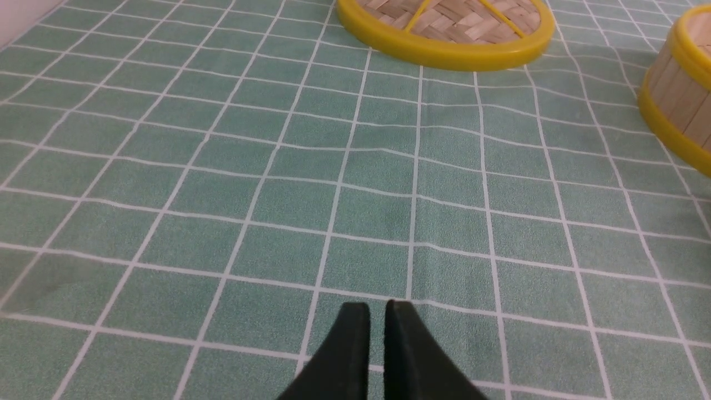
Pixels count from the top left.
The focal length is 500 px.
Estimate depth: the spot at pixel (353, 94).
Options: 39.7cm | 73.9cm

39.7cm

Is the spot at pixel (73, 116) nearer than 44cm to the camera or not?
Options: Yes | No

Yes

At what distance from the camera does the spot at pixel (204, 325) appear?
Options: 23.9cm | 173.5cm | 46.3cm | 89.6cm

23.9cm

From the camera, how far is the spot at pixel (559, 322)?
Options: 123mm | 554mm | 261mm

261mm

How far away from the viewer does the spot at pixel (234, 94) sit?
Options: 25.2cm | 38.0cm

38.0cm

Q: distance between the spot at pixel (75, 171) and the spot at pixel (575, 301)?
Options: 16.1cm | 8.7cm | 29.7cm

29.7cm

